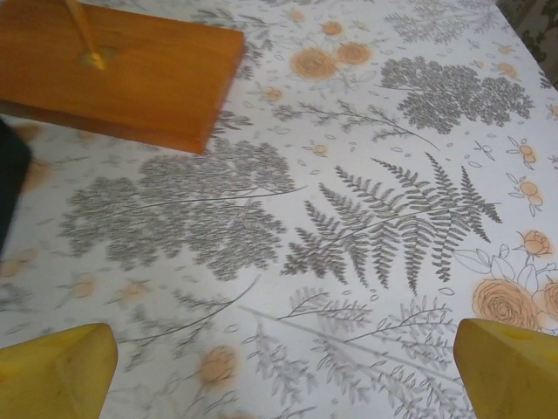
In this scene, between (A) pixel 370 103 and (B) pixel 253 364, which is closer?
(B) pixel 253 364

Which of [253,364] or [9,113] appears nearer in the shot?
[253,364]

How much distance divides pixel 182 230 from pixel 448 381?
7.09 inches

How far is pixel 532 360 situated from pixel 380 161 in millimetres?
201

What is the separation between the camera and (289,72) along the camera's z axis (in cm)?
29.5

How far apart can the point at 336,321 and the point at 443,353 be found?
0.063 meters

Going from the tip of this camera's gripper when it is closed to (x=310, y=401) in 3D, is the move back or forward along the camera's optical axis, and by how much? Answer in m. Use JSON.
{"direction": "forward", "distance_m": 0.085}

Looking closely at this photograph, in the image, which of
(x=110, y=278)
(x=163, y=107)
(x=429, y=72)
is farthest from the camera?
(x=429, y=72)

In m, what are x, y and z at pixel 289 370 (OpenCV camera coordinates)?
(0.005, 0.088, 0.185)

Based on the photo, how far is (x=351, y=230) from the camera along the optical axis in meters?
0.227

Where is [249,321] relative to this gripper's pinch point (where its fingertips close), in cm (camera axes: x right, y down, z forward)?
(-2.0, 2.9, 10.3)

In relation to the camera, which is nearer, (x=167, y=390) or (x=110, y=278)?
(x=167, y=390)

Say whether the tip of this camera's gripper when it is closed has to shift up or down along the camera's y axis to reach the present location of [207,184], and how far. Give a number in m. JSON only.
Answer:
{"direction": "up", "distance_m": 0.053}

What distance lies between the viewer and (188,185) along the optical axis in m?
0.237

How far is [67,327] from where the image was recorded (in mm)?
190

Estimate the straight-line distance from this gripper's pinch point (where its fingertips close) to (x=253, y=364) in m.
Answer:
0.106

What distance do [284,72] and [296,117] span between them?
5.3cm

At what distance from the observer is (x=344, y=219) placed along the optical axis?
0.230 meters

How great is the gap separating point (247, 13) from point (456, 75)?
0.206 meters

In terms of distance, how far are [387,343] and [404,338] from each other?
11 millimetres

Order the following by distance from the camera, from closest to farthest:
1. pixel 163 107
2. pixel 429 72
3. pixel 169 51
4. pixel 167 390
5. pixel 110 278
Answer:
pixel 167 390
pixel 110 278
pixel 163 107
pixel 169 51
pixel 429 72

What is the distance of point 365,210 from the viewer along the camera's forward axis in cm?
23.4

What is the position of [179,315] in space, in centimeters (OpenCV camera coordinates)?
(-5.9, 6.1, 19.6)

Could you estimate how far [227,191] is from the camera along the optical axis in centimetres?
23.6

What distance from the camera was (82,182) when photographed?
0.234 metres

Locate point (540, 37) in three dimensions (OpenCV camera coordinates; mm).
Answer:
(289, -191, 376)

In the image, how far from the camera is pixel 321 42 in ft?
1.037
